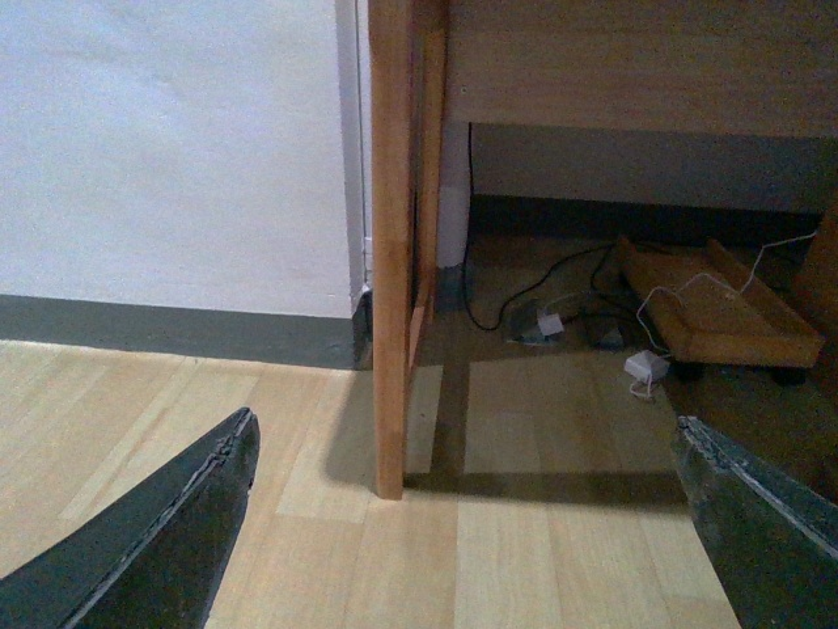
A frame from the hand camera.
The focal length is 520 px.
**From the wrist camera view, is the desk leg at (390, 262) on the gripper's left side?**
yep

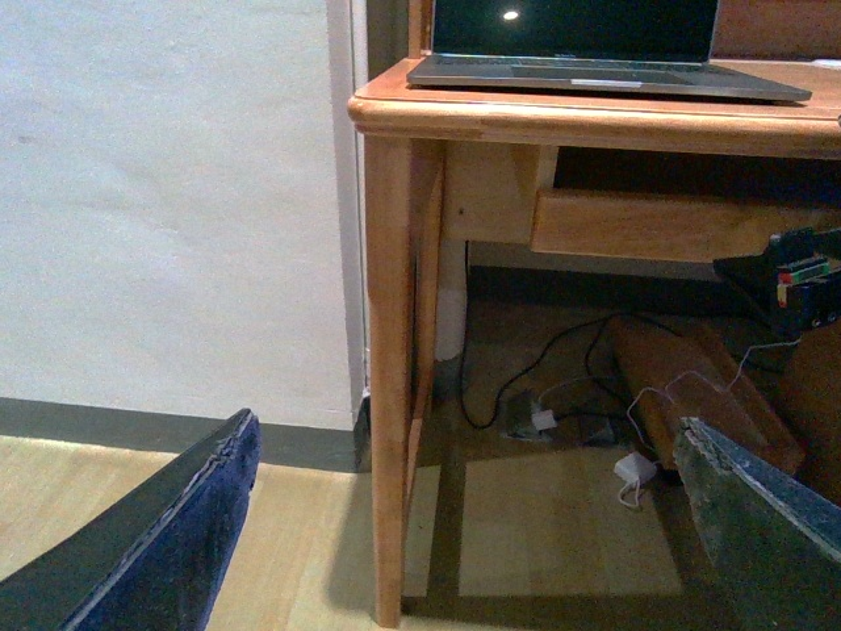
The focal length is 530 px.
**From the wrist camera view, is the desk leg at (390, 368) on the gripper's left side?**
yep

